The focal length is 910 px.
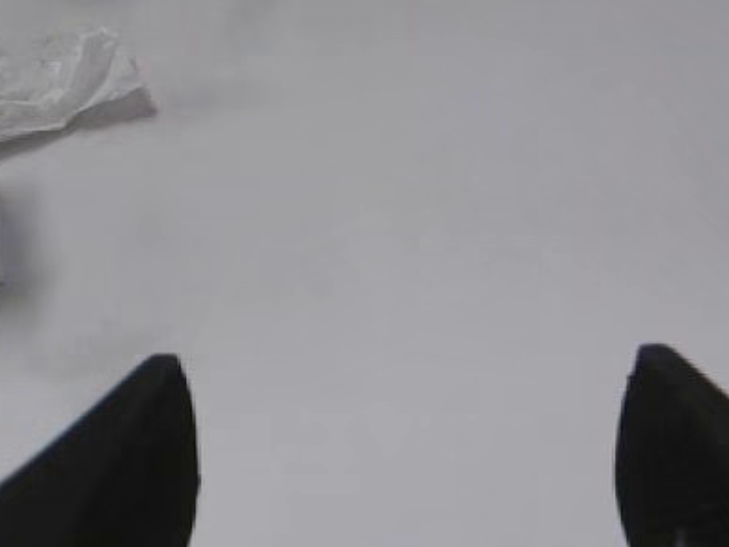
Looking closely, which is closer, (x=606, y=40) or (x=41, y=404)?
(x=41, y=404)

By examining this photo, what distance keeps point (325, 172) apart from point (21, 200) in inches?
5.31

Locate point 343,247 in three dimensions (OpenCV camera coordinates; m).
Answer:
(-0.009, -0.012, 0.403)

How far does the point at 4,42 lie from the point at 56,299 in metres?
0.164

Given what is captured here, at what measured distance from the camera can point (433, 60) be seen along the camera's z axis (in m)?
0.470

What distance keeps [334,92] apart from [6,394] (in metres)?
0.205

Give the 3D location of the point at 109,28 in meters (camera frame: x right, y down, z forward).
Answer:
(-0.124, -0.119, 0.450)

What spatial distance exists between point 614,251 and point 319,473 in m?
0.162

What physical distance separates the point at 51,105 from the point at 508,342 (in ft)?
0.775

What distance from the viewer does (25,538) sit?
0.081m

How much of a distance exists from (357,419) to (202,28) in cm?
23.9

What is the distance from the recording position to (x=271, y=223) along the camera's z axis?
41.1 cm

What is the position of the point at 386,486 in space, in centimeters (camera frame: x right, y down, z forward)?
(0.8, 7.8, 34.0)

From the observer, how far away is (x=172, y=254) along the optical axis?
0.401 meters

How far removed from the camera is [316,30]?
48.3cm

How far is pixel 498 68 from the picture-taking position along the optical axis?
1.529ft

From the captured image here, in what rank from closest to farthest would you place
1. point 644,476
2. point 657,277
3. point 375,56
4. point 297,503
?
1. point 644,476
2. point 297,503
3. point 657,277
4. point 375,56

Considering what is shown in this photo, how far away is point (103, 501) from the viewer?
91 mm

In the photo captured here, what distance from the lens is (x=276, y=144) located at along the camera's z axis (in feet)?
1.434

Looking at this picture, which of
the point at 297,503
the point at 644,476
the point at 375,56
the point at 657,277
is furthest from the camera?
the point at 375,56

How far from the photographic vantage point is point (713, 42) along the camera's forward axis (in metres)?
0.477

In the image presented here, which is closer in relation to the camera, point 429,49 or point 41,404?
point 41,404

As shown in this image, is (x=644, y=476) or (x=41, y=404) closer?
(x=644, y=476)
